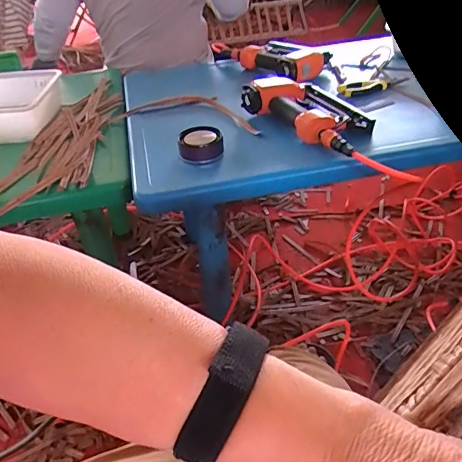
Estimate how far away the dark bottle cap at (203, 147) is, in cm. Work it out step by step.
Edge pixels: (177, 145), (223, 145)
Physical size across the view ≈ 7.8 cm
Apparent size = 223 - 177 = 46 px
Focal length ≈ 440 px
Depth = focal length × physical size / apparent size = 440 × 7.8 / 46 = 74.6 cm
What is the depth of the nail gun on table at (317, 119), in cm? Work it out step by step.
Edge pixels: (241, 89), (353, 147)
Physical size across the view ≈ 22.7 cm
Apparent size = √((353 - 241)² + (147 - 89)²) = 126 px
Depth = focal length × physical size / apparent size = 440 × 22.7 / 126 = 79.3 cm
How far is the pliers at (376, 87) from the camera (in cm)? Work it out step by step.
Edge pixels: (337, 88), (407, 80)
Physical size across the view ≈ 14.8 cm
Apparent size = √((407 - 337)² + (88 - 80)²) = 70 px
Depth = focal length × physical size / apparent size = 440 × 14.8 / 70 = 93.0 cm
